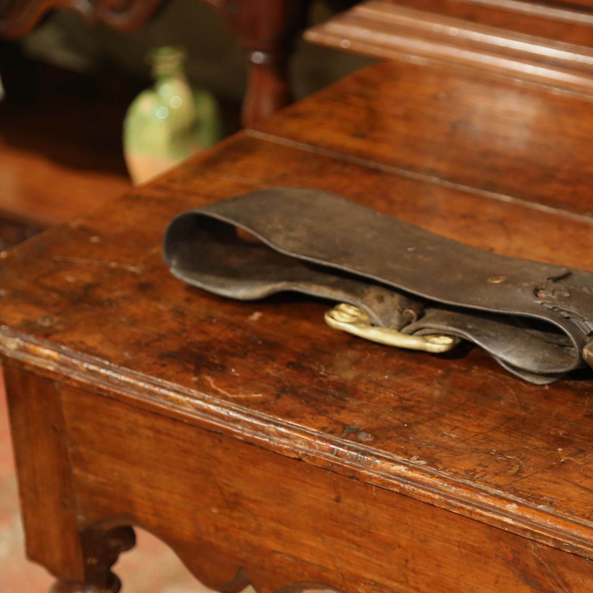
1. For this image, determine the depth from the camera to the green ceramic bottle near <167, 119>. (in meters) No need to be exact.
2.12 m
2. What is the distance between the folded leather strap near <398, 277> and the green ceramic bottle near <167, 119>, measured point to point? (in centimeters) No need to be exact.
105 cm
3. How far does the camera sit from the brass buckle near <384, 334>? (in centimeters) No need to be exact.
112 cm
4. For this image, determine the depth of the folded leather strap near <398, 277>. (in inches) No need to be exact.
46 in
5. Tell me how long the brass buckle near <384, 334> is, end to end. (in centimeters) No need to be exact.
10 cm
